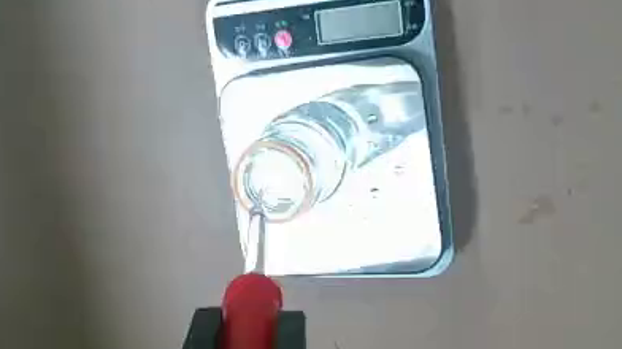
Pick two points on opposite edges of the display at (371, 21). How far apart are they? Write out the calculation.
Real span ≈ 5.3 cm
Edges: (318, 28), (401, 18)
Apparent span = √((401 - 318)² + (28 - 18)²) = 84 px
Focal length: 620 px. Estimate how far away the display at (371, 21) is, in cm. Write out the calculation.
Depth = focal length × real span / apparent span = 620 × 5.3 / 84 = 39.1 cm
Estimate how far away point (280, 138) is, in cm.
30.6
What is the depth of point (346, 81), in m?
0.39
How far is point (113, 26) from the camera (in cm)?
46.3
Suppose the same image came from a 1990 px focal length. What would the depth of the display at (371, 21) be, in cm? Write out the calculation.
Depth = focal length × real span / apparent span = 1990 × 5.3 / 84 = 125.6 cm
